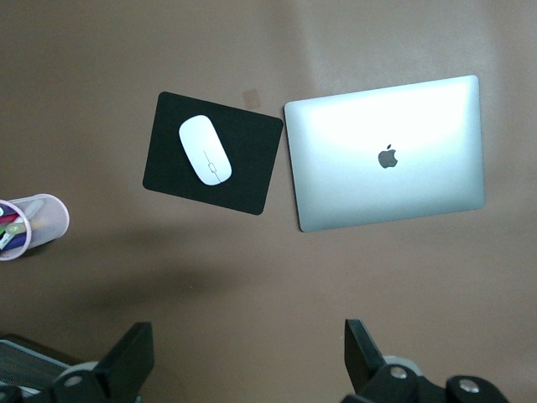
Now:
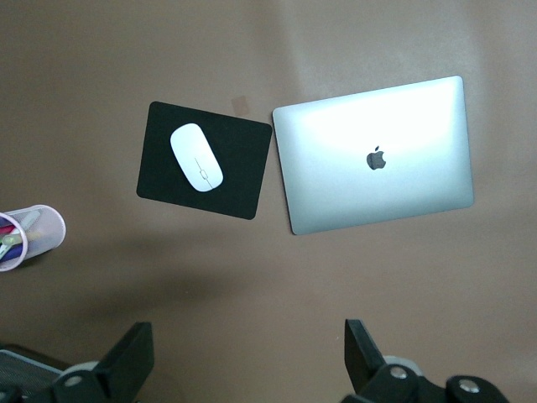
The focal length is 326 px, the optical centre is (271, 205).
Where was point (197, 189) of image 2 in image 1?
[205, 182]
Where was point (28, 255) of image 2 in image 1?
[31, 245]
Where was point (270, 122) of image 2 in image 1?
[281, 116]
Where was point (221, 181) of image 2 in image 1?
[229, 175]
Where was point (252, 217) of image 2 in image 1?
[260, 212]
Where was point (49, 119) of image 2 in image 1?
[56, 107]
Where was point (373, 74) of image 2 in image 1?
[388, 70]
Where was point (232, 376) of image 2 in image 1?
[234, 372]
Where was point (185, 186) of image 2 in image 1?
[192, 179]
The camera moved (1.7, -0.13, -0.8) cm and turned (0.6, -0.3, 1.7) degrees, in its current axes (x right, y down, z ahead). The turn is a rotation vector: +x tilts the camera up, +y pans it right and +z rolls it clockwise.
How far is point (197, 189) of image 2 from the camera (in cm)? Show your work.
Same point in image 1: (205, 182)
Lens distortion: small
Corrected for the turn = (205, 182) rotated by (-0.6, 0.3, -1.7) degrees = (206, 187)
Parallax in x = 206 − 197 = 9 px, too small to triangulate
Estimated depth ≈ 53.4 cm
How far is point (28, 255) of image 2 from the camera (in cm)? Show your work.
Same point in image 1: (31, 245)
Lens distortion: small
Corrected for the turn = (31, 245) rotated by (-0.6, 0.3, -1.7) degrees = (35, 255)
Parallax in x = 35 − 28 = 7 px, too small to triangulate
Estimated depth ≈ 49.3 cm
